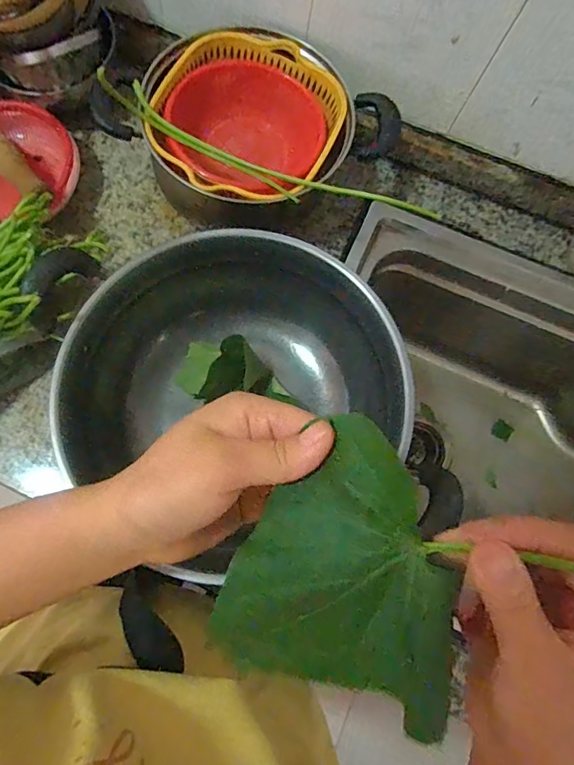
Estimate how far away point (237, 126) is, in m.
0.520
